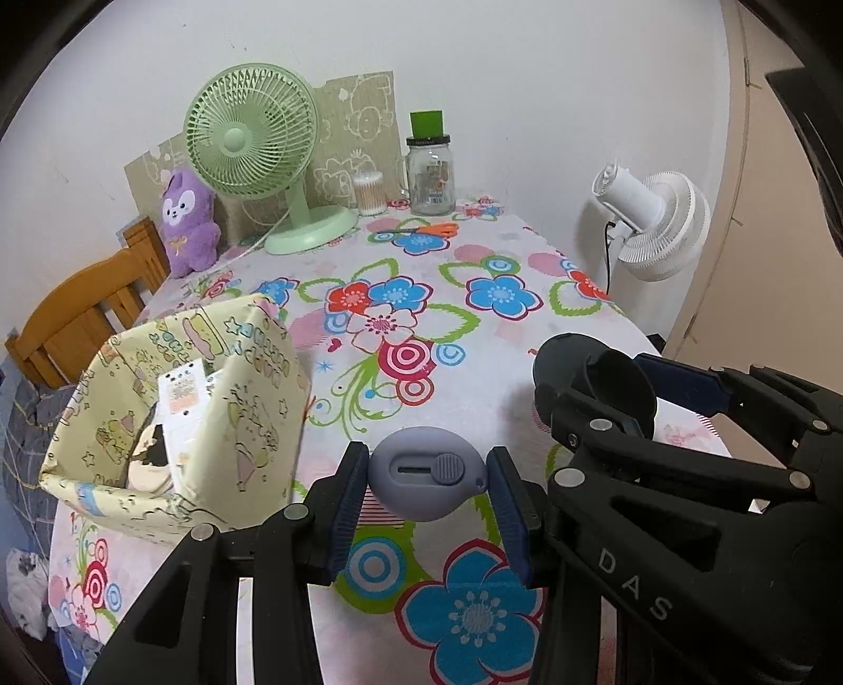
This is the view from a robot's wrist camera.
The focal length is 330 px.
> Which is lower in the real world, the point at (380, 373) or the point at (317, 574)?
The point at (380, 373)
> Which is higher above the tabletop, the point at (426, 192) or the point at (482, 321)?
The point at (426, 192)
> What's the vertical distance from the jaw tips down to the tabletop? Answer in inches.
3.1 inches
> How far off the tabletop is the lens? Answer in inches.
7.8 inches
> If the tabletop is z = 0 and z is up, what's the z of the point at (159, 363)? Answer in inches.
2.4 inches
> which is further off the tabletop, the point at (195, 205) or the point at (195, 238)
The point at (195, 205)
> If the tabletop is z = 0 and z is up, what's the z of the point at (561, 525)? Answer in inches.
5.0 inches
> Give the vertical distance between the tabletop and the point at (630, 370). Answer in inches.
3.7 inches
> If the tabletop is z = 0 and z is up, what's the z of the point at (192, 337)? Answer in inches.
3.1 inches
